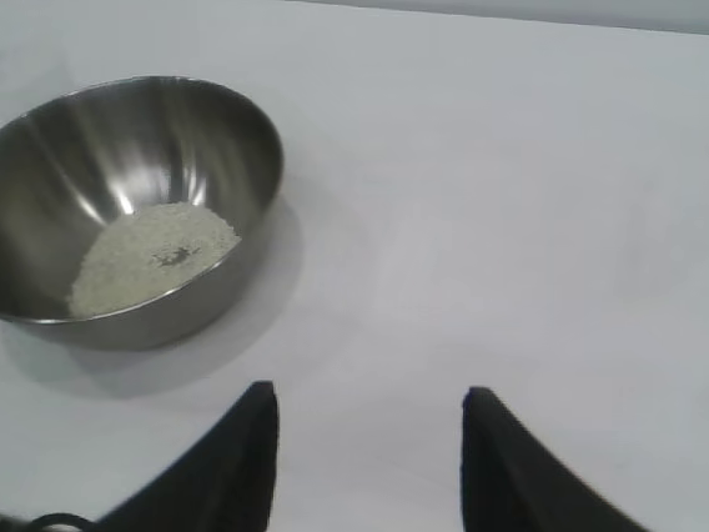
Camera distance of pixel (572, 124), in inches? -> about 19 inches
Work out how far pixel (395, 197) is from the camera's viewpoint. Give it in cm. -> about 44 centimetres
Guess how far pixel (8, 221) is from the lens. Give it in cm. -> about 38 centimetres
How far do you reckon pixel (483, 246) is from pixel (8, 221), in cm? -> about 28 centimetres
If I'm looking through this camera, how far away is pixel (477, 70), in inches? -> about 21 inches
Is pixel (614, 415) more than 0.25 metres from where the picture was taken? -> yes
